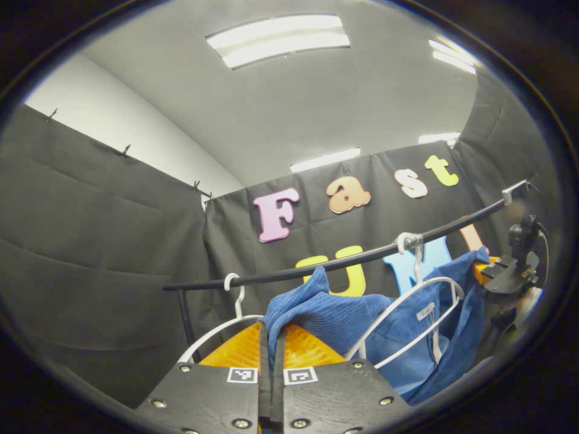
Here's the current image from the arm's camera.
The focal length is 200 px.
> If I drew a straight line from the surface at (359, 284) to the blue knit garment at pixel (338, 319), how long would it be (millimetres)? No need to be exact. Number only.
741
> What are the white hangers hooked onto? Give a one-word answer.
Rail
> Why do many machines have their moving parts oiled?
Oil reduces friction between the parts, so they run more smoothly and wear out more slowly.
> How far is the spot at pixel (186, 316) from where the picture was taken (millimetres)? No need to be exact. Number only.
311
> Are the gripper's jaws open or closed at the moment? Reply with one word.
Closed
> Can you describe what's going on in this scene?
A gripper with dark jaws and orange-yellow parts is at a blue garment by a black clothes rail with white hangers. Dark cloth surrounds the area, with colourful cut-out letters on the back wall. Bright ceiling lights shine overhead, and another black device is visible at the right.
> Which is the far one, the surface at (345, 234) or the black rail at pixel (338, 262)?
surface at (345, 234)
